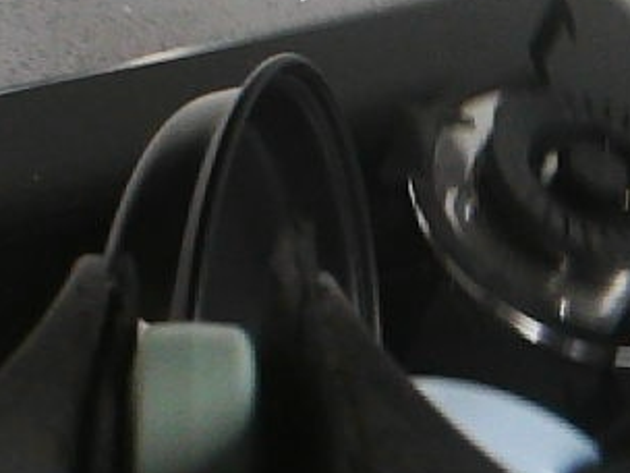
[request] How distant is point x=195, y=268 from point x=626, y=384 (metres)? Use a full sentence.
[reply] The distance separating point x=626, y=384 and point x=195, y=268 is roughly 0.394 m.
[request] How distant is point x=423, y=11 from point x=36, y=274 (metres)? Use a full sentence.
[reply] The distance separating point x=36, y=274 and point x=423, y=11 is roughly 0.316 m.
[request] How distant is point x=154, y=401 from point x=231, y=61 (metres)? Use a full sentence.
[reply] The distance separating point x=231, y=61 and point x=154, y=401 is roughly 0.501 m.
